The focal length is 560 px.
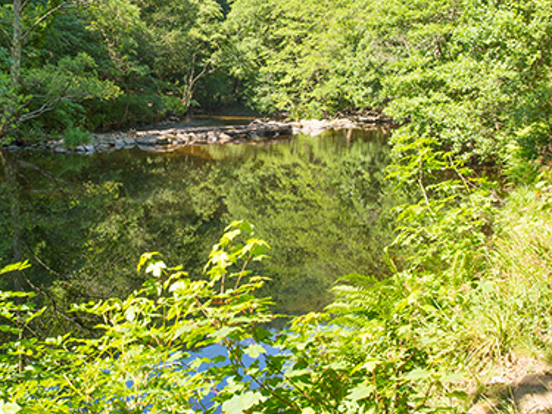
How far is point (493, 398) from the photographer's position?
3.43m

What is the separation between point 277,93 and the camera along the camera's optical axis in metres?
31.1

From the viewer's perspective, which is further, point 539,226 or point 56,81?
point 56,81

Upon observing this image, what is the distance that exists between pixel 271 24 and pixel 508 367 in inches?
1297

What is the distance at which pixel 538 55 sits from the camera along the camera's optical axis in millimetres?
9364

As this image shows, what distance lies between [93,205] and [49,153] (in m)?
8.34

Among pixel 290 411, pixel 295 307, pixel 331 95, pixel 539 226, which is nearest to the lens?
pixel 290 411

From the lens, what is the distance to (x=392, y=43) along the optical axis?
19190 mm

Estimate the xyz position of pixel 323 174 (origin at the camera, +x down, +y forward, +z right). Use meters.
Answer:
(-0.96, 15.69, 1.19)

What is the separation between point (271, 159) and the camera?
731 inches

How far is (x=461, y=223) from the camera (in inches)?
165

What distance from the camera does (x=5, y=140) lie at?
15.1 m

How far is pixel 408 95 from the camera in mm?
11860

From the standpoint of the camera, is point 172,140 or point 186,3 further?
point 186,3

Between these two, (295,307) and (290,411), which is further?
(295,307)

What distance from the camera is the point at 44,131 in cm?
1869

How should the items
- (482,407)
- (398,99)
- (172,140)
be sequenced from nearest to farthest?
(482,407)
(398,99)
(172,140)

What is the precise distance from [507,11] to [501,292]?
6420mm

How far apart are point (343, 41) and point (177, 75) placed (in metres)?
11.5

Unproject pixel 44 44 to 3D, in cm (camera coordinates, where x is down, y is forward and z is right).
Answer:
(-633, 2045, -904)

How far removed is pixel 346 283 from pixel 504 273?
8.53 ft

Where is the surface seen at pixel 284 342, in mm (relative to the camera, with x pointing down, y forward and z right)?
(554, 2486, 19)

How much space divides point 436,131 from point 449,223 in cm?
737
